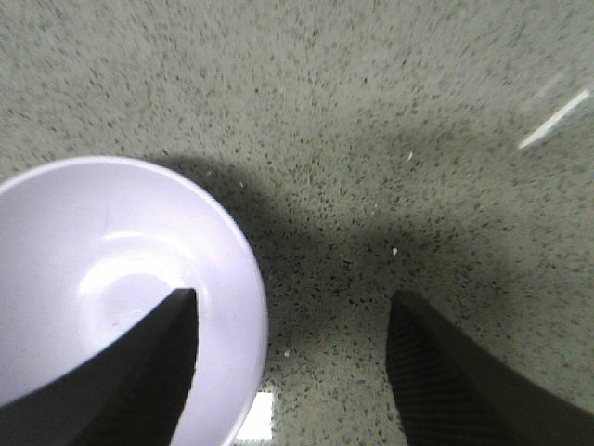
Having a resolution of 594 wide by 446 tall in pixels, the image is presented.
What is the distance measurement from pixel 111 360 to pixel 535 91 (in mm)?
252

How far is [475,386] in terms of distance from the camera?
0.248ft

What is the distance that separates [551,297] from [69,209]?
0.758ft

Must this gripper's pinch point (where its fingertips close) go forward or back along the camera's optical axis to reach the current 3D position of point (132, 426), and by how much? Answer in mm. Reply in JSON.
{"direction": "back", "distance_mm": 48}

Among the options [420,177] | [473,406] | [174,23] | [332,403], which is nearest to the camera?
[473,406]

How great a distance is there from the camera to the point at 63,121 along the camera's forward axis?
250 mm

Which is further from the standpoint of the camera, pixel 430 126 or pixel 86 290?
pixel 430 126

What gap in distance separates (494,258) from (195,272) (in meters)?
0.148

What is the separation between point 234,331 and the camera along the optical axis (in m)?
0.196

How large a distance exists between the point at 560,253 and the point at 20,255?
0.255 meters

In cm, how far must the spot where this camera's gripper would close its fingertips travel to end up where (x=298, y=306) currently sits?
11.1

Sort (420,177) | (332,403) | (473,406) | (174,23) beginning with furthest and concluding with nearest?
(174,23) → (420,177) → (332,403) → (473,406)

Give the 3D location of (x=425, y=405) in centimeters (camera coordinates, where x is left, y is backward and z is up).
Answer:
(-2.6, -9.4, -4.0)

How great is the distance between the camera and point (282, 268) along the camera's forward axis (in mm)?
234

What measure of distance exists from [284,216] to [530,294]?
12.8 cm

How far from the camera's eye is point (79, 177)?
0.631ft

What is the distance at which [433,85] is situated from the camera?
0.254 meters

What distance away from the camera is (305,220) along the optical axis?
0.238 m

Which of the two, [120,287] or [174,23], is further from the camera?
[174,23]

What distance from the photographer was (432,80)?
255 millimetres

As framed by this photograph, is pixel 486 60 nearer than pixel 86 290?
No

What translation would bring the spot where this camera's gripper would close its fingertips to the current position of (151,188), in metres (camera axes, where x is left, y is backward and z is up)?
(0.062, -0.077, 0.039)

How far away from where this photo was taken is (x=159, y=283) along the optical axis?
0.732 ft

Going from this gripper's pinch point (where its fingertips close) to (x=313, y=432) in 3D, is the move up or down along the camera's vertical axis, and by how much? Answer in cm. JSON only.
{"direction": "down", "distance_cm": 7.5}

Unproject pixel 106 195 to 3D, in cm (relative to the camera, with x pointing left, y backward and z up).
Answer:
(8.4, -20.5, 0.6)

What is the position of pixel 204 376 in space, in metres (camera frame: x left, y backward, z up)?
(0.041, -0.205, -0.074)

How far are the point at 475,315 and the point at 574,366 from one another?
0.166 feet
